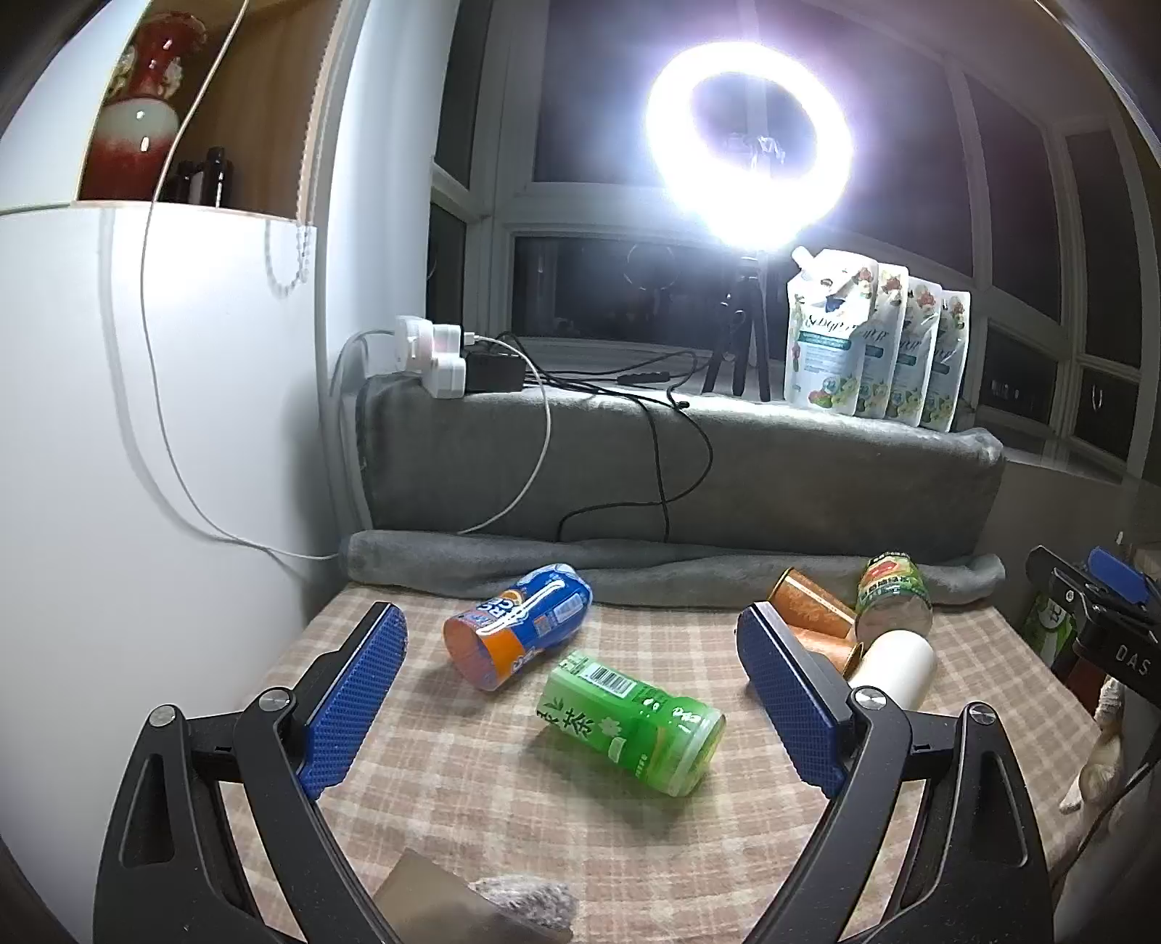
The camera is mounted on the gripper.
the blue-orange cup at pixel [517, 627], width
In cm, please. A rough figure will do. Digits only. 6
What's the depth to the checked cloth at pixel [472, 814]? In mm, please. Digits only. 215
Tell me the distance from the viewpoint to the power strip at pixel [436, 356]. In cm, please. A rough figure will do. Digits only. 42
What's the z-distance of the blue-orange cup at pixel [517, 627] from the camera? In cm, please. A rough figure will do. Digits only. 32
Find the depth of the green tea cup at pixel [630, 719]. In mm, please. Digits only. 243
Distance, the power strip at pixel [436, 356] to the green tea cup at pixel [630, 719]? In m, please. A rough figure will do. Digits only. 0.36
